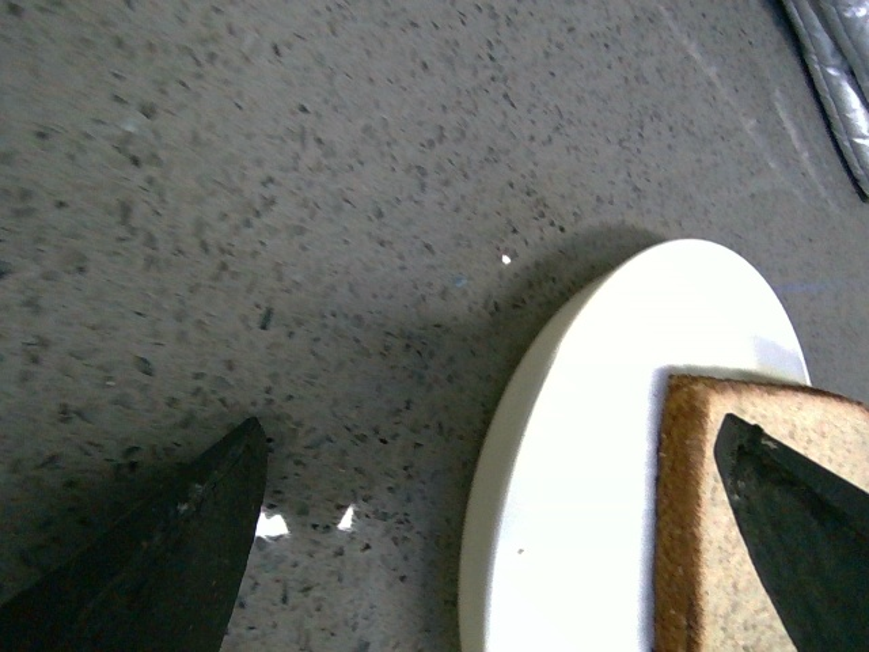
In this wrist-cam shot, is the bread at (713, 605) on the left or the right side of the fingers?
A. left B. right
B.
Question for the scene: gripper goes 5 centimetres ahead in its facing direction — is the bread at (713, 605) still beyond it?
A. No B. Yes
A.
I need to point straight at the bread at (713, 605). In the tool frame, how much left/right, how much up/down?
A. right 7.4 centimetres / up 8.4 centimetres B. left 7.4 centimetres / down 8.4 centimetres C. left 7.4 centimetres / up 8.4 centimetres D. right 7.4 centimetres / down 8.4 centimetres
D.
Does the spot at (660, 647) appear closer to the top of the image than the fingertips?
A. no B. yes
A.
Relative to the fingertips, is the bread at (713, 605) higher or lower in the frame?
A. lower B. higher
A.
